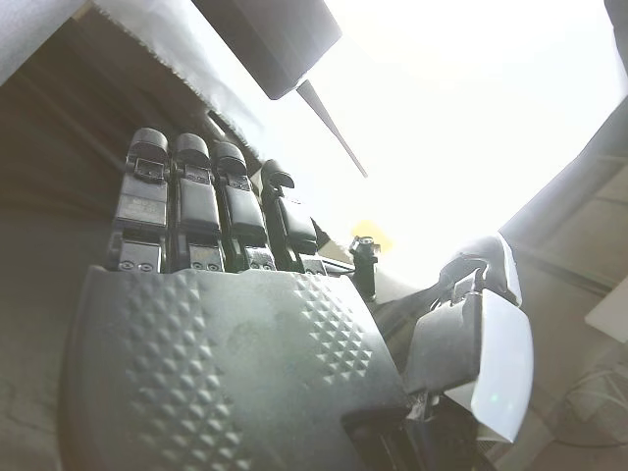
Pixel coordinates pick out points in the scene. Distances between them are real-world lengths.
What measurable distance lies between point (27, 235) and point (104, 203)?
154 mm

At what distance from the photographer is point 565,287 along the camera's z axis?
1.649 m

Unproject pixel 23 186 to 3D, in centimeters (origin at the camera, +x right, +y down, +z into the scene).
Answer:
(-46.7, -11.2, 49.0)

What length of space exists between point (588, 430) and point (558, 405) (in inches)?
5.76

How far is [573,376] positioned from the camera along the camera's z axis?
1.500m

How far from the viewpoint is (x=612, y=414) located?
4.606 ft

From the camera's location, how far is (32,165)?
513 millimetres

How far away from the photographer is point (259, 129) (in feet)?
1.803

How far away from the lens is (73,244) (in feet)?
1.741

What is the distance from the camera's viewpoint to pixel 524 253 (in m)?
1.870

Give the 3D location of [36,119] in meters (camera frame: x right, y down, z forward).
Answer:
(-0.490, -0.239, 0.537)

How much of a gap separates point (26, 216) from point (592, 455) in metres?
2.108

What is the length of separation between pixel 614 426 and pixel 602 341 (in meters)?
0.367

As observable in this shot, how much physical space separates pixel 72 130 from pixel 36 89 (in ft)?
0.261

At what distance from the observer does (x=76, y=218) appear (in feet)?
1.809

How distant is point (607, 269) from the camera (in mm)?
1554

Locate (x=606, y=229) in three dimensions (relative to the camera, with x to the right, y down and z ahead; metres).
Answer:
(1.437, -0.152, 1.616)

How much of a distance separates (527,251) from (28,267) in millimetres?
2131
